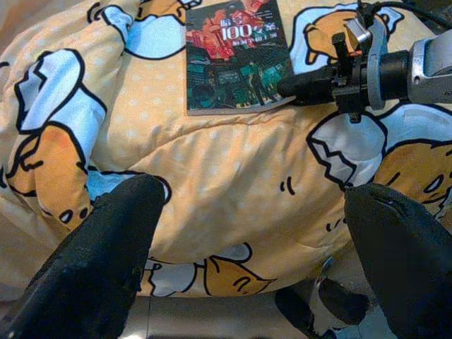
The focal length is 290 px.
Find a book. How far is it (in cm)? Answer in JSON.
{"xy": [237, 51], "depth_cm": 40.4}
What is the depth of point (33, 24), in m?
0.386
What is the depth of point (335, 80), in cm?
30.2
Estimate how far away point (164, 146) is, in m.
0.349
